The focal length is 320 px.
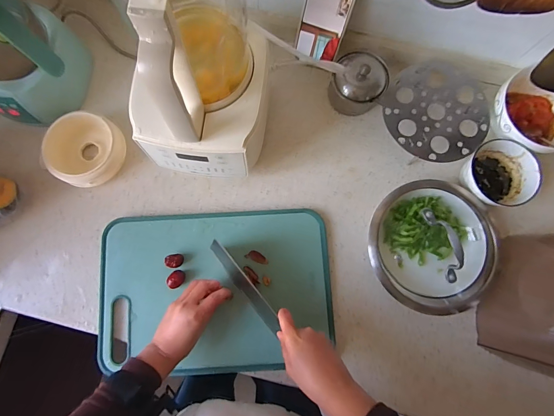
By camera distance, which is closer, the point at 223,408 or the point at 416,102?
the point at 223,408

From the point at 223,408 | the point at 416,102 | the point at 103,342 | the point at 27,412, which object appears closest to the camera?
the point at 223,408

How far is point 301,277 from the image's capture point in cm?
51.3

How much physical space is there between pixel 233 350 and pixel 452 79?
1.838ft

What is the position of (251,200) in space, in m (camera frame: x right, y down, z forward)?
(-0.045, -0.012, 0.542)

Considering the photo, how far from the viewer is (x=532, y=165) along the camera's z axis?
1.749ft

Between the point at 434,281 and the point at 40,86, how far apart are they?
67.9 cm

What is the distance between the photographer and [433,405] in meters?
0.510

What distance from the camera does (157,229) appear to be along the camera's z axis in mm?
512

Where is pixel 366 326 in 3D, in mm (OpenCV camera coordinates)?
(140, 189, 520)

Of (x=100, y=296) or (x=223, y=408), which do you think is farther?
(x=100, y=296)

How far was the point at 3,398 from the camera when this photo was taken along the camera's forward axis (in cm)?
58.0

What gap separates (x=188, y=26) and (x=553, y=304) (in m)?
0.743

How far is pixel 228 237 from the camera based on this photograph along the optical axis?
20.25 inches

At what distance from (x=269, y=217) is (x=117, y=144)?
276mm

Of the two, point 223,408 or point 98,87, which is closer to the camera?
point 223,408

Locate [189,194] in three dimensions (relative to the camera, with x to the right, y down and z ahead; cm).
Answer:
(-14.9, -2.3, 53.4)

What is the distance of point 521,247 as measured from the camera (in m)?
0.529

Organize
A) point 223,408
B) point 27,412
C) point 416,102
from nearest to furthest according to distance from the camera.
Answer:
point 223,408 → point 416,102 → point 27,412

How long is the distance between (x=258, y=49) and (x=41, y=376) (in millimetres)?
753

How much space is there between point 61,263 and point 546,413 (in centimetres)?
80.0

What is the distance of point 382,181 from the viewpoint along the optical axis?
0.564m

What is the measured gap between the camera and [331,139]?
1.877ft
